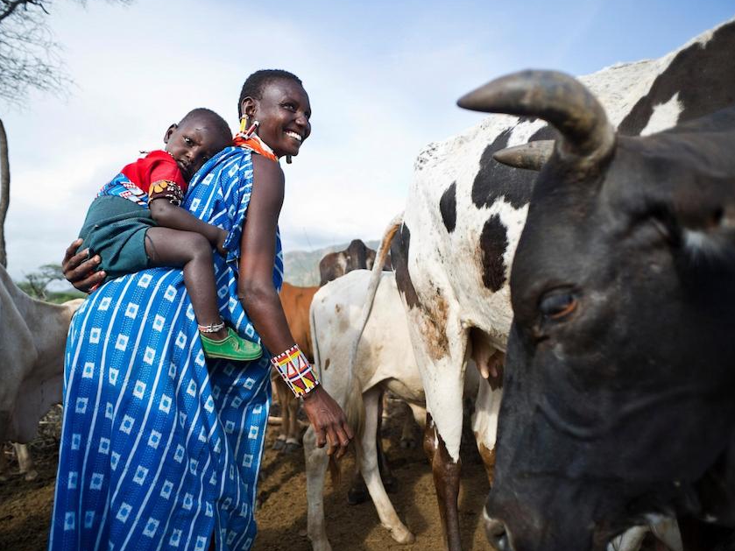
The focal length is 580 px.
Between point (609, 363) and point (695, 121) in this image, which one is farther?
point (695, 121)

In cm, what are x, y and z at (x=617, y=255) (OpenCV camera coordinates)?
(47, -4, 109)

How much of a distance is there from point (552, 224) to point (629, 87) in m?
1.49

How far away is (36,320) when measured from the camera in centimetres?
505

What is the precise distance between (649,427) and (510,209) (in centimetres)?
156

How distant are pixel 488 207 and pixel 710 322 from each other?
5.49ft

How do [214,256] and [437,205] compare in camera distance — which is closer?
[214,256]

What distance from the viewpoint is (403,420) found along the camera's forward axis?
24.2 feet

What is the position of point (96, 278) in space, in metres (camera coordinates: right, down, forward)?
(-1.02, 0.01, 2.18)

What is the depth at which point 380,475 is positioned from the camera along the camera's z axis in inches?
209

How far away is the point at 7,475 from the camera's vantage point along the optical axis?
5772mm

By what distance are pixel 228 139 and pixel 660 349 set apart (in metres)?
2.22

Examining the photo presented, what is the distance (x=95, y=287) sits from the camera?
7.24ft

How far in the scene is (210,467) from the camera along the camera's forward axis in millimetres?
2048

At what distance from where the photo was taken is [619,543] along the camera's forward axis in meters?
3.04

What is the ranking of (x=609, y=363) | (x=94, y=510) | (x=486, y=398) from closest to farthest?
(x=609, y=363) < (x=94, y=510) < (x=486, y=398)

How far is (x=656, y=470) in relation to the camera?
1171 mm

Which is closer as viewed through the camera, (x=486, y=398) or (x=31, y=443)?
(x=486, y=398)

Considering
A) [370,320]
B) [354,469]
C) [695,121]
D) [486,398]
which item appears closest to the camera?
[695,121]

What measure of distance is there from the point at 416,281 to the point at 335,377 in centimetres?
143

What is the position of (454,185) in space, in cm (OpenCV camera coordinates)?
(45, -47, 302)

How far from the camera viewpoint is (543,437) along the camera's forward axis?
1.25 metres

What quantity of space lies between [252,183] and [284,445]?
500 centimetres
